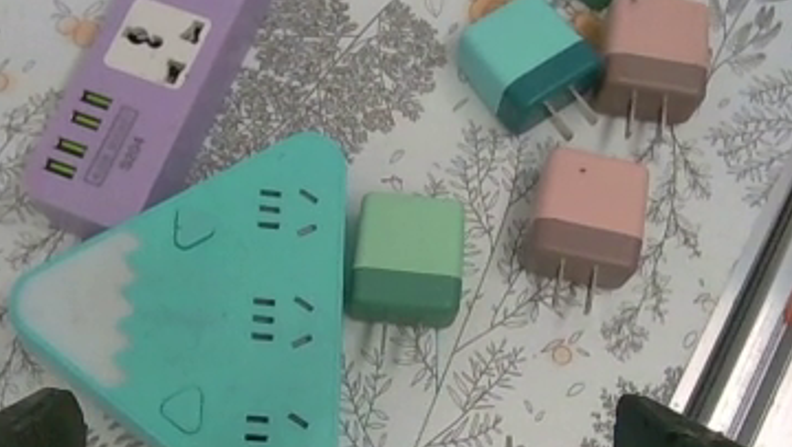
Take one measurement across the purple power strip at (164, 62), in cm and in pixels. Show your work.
Physical size ≈ 5.5 cm
Endpoints: (102, 29), (226, 95)
Apparent size = √((226 - 102)² + (95 - 29)²) = 140 px
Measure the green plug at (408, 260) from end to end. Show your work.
Physical size ≈ 4.8 cm
Endpoints: (402, 322), (415, 197)
Apparent size = √((415 - 402)² + (322 - 197)²) = 126 px
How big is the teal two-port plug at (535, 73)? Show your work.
Physical size ≈ 4.8 cm
Endpoints: (497, 8), (557, 109)
Apparent size = √((557 - 497)² + (109 - 8)²) = 117 px
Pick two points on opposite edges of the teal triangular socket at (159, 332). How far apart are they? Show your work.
Physical size ≈ 11.1 cm
Endpoints: (17, 327), (340, 339)
Apparent size = √((340 - 17)² + (339 - 327)²) = 323 px
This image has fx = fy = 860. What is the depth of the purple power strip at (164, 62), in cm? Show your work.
Distance = focal length · physical size / apparent size = 860 · 5.5 / 140 = 33.8 cm
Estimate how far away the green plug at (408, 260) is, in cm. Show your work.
Distance = focal length · physical size / apparent size = 860 · 4.8 / 126 = 32.8 cm
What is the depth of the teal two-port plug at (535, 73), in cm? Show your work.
Distance = focal length · physical size / apparent size = 860 · 4.8 / 117 = 35.3 cm
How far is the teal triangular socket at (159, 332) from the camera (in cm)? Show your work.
Distance = focal length · physical size / apparent size = 860 · 11.1 / 323 = 29.6 cm
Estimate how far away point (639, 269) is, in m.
0.348
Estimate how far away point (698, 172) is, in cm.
36.0
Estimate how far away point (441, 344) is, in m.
0.340
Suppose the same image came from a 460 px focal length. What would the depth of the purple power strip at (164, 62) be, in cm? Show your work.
Distance = focal length · physical size / apparent size = 460 · 5.5 / 140 = 18.1 cm
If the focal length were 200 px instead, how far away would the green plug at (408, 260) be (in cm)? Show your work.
Distance = focal length · physical size / apparent size = 200 · 4.8 / 126 = 7.6 cm
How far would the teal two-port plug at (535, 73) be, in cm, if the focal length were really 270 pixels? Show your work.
Distance = focal length · physical size / apparent size = 270 · 4.8 / 117 = 11.1 cm
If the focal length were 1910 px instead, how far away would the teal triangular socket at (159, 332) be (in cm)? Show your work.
Distance = focal length · physical size / apparent size = 1910 · 11.1 / 323 = 65.6 cm
